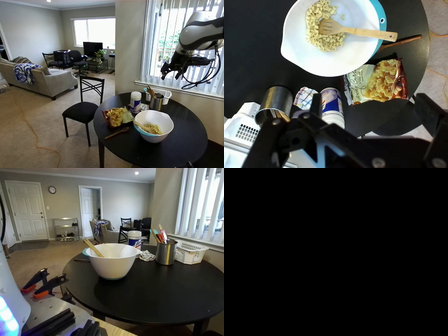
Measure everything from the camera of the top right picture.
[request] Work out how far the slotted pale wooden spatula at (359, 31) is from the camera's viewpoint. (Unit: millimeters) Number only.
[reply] 548
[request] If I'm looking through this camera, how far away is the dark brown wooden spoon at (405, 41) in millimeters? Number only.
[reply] 712
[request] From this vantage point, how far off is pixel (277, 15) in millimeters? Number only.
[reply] 624
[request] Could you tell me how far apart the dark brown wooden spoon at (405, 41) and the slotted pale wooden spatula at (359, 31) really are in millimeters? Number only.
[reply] 272
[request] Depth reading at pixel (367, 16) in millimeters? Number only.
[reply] 531
